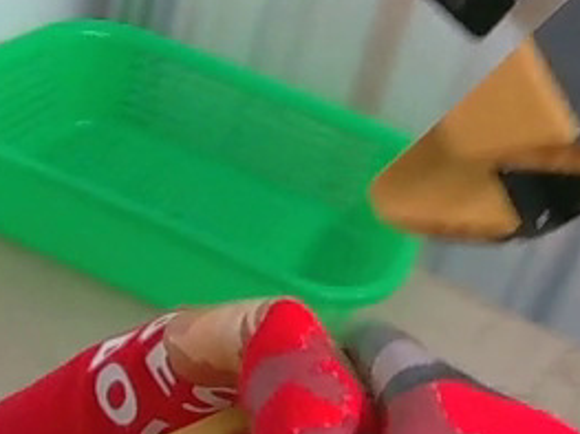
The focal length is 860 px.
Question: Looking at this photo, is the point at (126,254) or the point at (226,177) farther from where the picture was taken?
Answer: The point at (226,177)

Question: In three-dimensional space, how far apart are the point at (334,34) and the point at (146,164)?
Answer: 21.1 centimeters

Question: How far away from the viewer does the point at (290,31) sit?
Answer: 80.9 centimeters

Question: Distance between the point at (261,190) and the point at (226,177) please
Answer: 3.5 centimeters

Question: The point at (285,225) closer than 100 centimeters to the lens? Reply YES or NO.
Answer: YES

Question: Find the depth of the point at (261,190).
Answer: 79.6 centimeters

